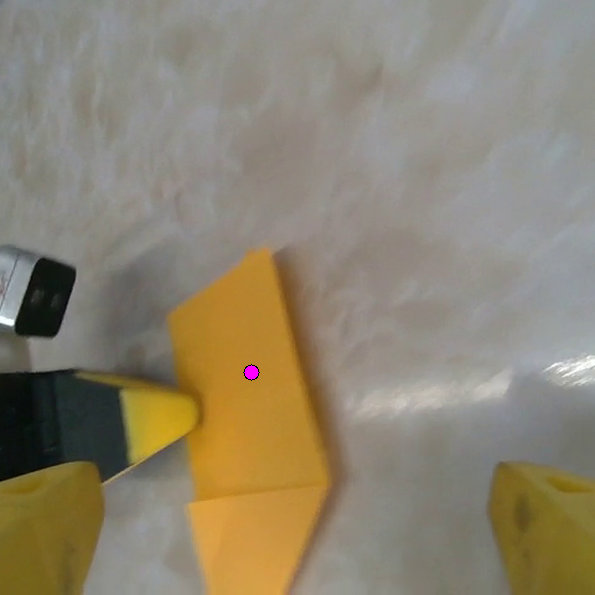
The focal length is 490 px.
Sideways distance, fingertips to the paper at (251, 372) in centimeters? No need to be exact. 2 to the left
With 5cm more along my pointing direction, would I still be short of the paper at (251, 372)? yes
